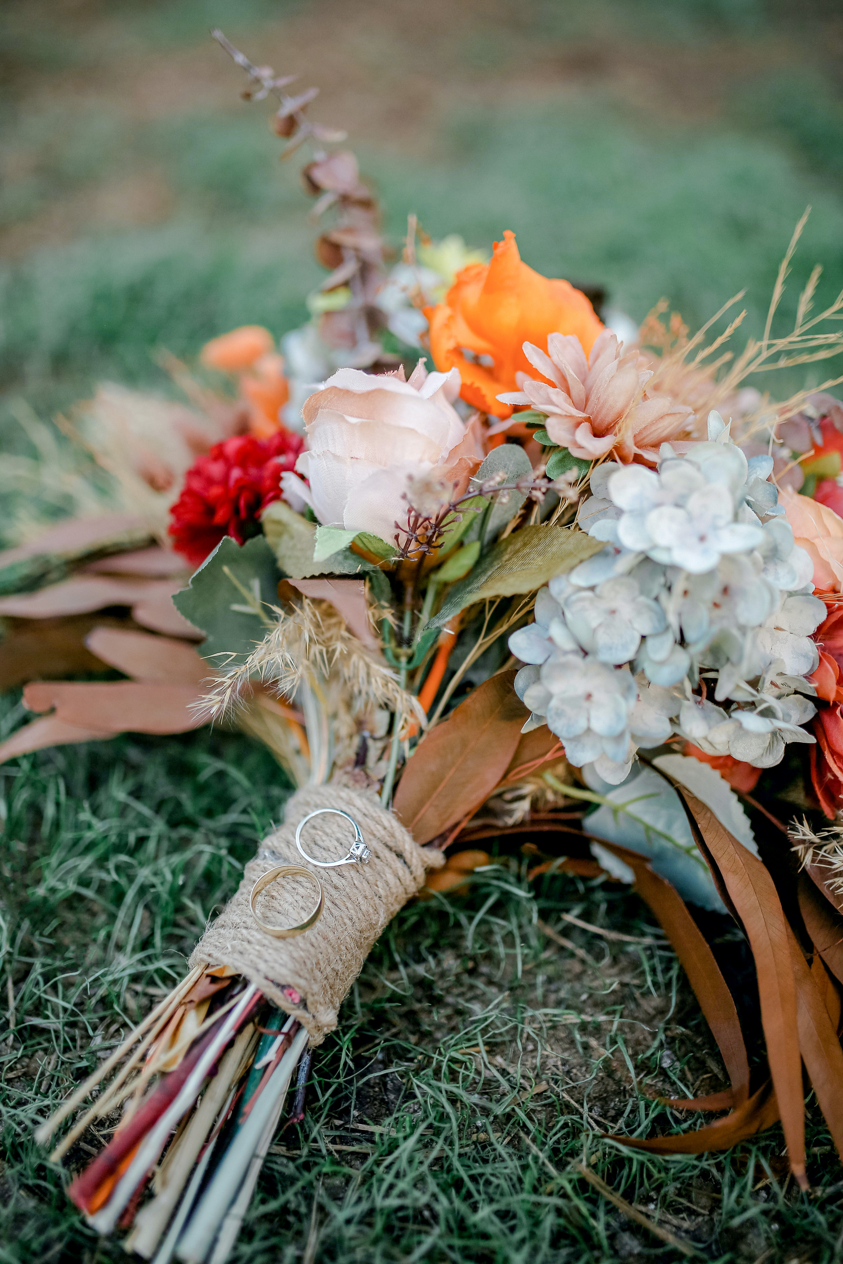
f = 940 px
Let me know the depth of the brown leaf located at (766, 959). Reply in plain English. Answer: Its depth is about 31 centimeters.
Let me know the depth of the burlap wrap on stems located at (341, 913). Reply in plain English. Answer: Its depth is about 32 centimeters.
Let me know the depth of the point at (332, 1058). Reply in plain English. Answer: Its depth is about 34 centimeters.
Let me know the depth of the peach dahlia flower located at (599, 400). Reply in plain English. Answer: Its depth is about 31 centimeters.
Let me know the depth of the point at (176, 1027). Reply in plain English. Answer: Its depth is about 30 centimeters.
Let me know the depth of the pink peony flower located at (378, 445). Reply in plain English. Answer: Its depth is about 30 centimeters.
